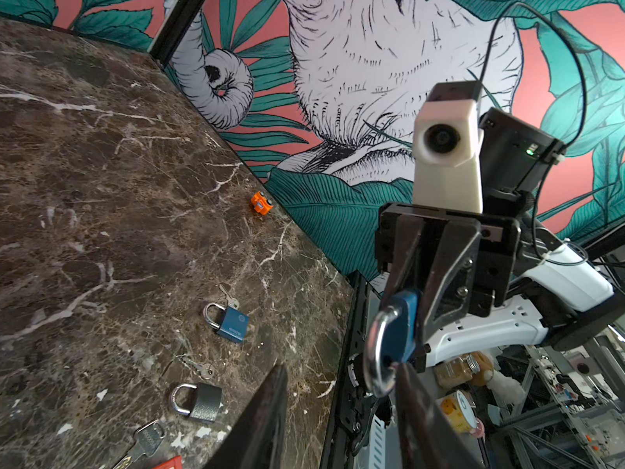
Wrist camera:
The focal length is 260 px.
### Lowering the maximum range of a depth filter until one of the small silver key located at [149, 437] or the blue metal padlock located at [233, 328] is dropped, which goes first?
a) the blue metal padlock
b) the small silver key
a) the blue metal padlock

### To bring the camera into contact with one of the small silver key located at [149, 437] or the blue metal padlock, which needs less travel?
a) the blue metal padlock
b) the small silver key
b) the small silver key

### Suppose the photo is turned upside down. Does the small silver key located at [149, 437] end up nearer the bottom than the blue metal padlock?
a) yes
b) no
b) no

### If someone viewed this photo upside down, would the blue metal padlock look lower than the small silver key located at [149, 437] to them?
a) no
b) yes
b) yes

